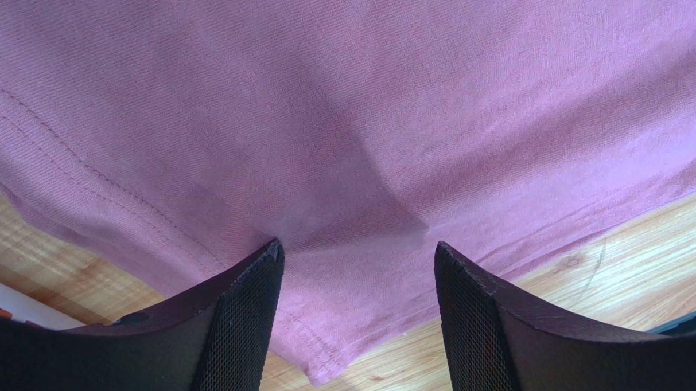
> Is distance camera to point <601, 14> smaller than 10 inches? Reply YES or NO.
YES
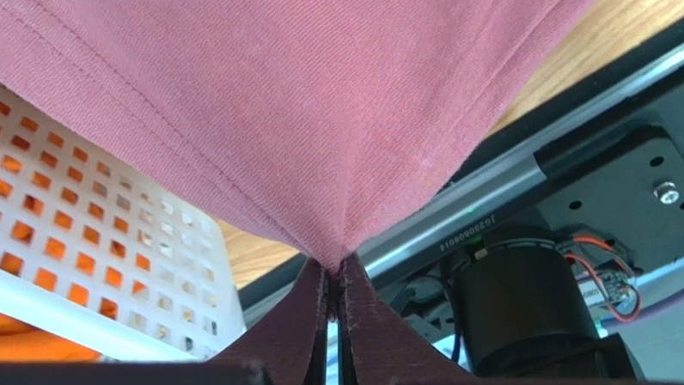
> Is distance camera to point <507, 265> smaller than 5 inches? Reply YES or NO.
NO
